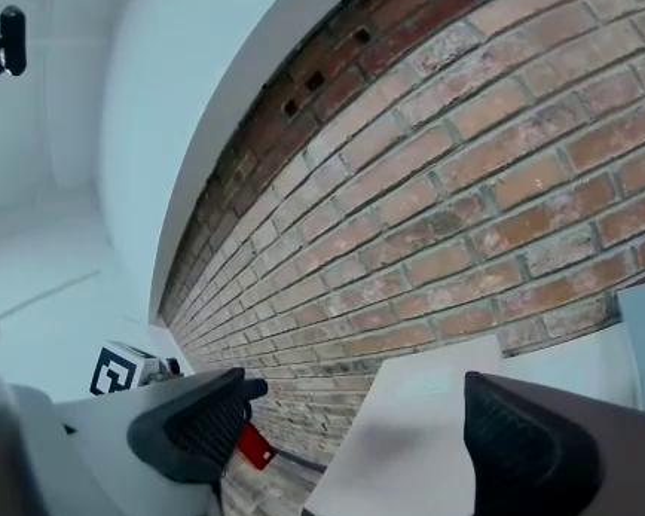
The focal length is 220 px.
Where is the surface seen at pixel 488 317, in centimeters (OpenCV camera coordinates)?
(28.1, 10.1, 31.3)

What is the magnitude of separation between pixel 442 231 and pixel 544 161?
0.186 metres

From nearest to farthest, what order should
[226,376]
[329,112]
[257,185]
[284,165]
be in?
[226,376], [329,112], [284,165], [257,185]

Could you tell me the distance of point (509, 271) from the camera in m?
0.275

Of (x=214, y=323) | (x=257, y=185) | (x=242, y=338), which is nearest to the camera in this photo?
(x=257, y=185)

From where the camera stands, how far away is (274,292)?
25.34 inches

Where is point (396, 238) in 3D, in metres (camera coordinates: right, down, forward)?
(0.128, -0.035, 0.378)

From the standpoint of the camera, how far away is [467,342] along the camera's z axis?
340 mm

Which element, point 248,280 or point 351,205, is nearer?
point 351,205

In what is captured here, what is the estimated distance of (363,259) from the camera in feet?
1.417

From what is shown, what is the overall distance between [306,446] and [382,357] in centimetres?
96.3

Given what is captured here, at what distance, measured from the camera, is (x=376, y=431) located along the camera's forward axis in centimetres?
27.3

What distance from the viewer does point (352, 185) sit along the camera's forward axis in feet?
1.305

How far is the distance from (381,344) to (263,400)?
904 millimetres

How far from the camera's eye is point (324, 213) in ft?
1.492

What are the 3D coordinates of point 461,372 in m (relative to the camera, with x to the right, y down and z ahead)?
(0.211, 0.178, 0.281)

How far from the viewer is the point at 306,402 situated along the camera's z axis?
771 mm

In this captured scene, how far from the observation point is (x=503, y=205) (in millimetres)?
259

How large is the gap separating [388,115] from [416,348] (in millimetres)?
444

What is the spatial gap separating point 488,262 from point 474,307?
8.4 cm

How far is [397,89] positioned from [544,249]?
1.097 feet

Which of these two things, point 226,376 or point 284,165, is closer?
point 226,376

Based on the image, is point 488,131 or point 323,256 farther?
point 323,256
